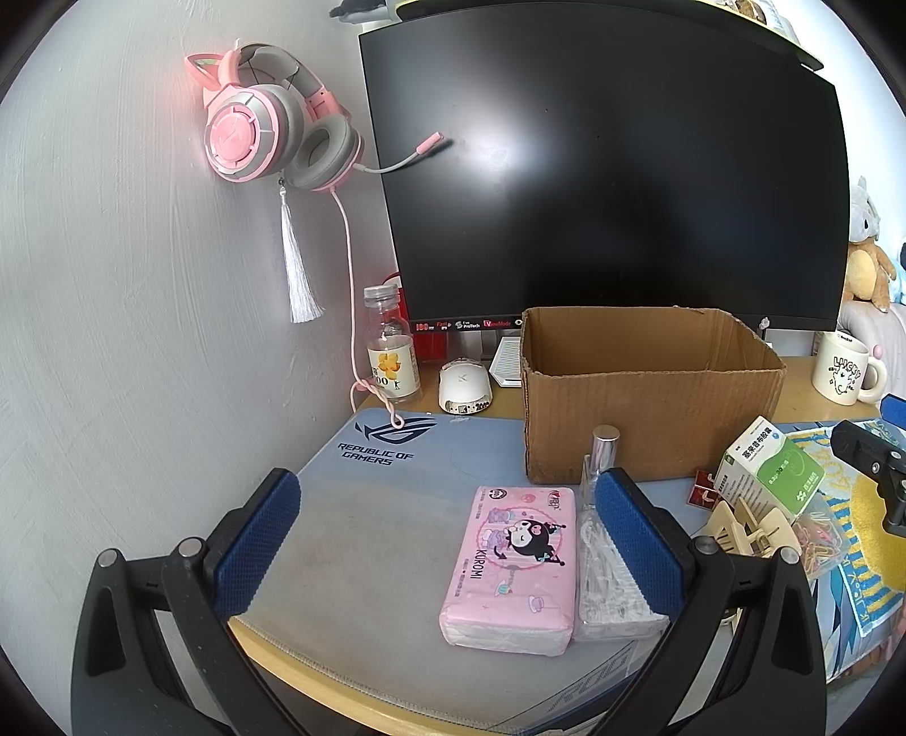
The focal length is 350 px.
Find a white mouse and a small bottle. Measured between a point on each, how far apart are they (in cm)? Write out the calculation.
White mouse: at (464, 392), depth: about 40.0 cm
Small bottle: at (388, 338), depth: about 40.5 cm
Gap across the image: about 10.7 cm
Depth gap = 40.5 - 40.0 = 0.5 cm
Distance = sqrt(gap across the image^2 + depth gap^2) = sqrt(10.7^2 + 0.5^2) = 10.7 cm
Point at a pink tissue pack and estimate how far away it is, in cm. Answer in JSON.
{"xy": [511, 596], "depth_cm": 14.7}
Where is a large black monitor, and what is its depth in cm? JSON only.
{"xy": [627, 157], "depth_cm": 25.9}
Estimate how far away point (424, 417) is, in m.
0.401
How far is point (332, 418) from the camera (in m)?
0.439
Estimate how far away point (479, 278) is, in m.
0.360
